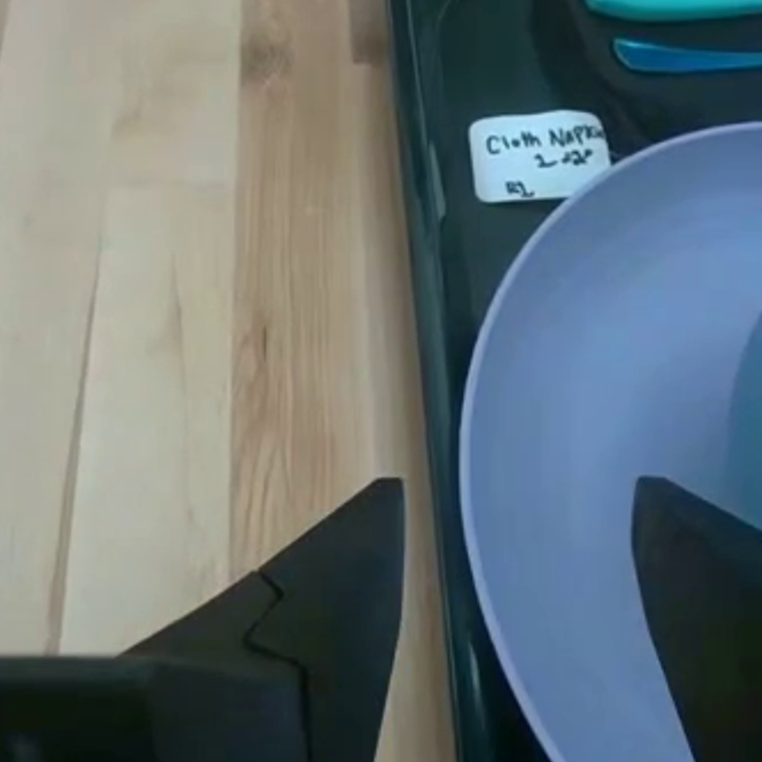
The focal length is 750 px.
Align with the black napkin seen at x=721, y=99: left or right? right
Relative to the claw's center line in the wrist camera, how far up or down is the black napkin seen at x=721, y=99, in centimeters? up: 5.5
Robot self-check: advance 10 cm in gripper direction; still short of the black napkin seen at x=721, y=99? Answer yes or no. yes
